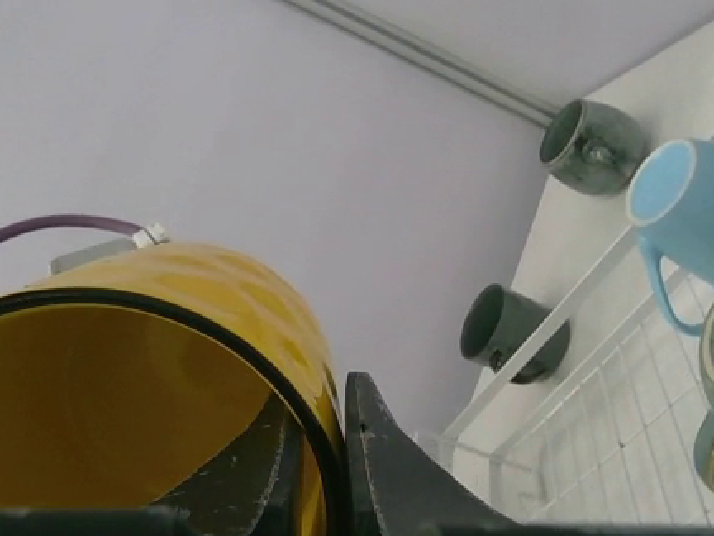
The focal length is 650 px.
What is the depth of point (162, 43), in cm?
87.1
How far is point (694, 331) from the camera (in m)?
0.432
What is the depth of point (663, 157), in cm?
38.8
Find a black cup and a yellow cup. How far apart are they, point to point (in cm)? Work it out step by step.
Black cup: pixel (594, 148), depth ~ 67.0 cm
Yellow cup: pixel (83, 389), depth ~ 15.9 cm
Gap across the image ~ 36.8 cm
Depth gap = 67.0 - 15.9 = 51.1 cm
Distance = sqrt(gap across the image**2 + depth gap**2) = sqrt(36.8**2 + 51.1**2) = 63.0 cm
